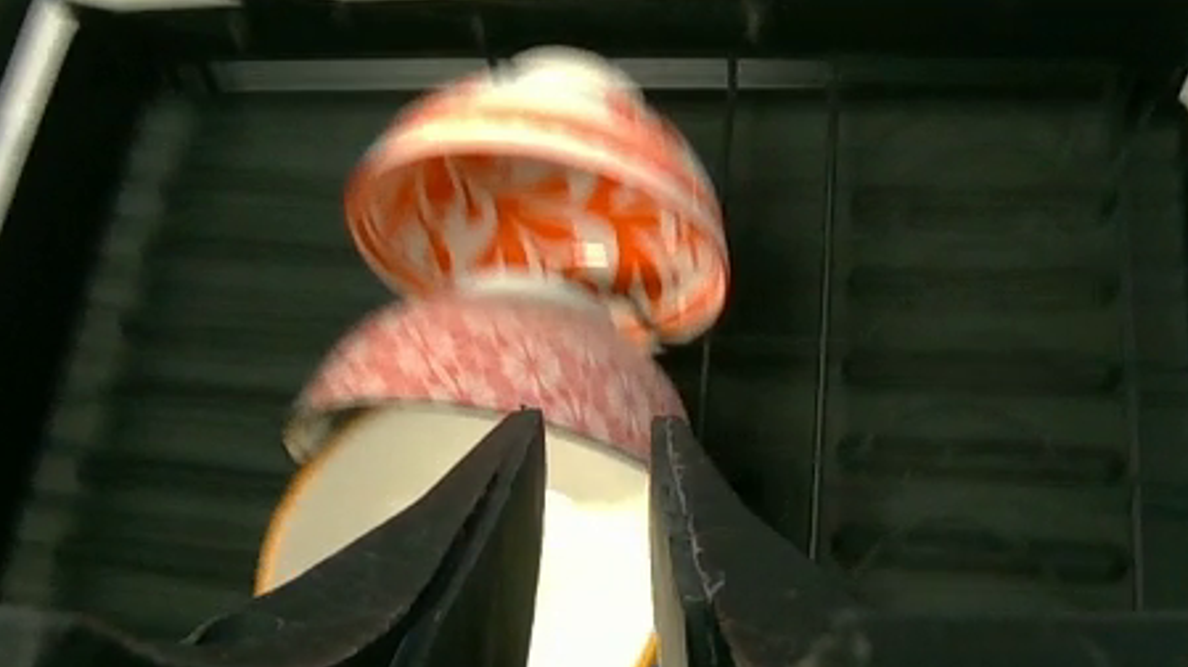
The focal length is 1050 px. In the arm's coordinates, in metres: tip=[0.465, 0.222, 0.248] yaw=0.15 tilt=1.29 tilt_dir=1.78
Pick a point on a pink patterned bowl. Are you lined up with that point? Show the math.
Pink patterned bowl: pixel (435, 369)
Going straight down, the gripper lands at: (751, 612)
Error right in the image ≈ -0.058 m
Error up in the image ≈ 0.041 m
Image right, in the arm's axes = (cos(yaw), sin(yaw)) = (cos(0.15), sin(0.15)) = (0.989, 0.149)
Image up, in the arm's axes = (-sin(yaw), cos(yaw)) = (-0.149, 0.989)
Move = error right · image right + error up · image up = -0.058 · (0.989, 0.149) + 0.041 · (-0.149, 0.989) = (-0.063, 0.032) m
Goal = tip + move = (0.465, 0.222) + (-0.063, 0.032) = (0.402, 0.254) m
Distance to move = √((-0.063)² + 0.032²) = 0.071 m
Lined up (within 0.02 m)? 0.071 ≥ 0.02, so no
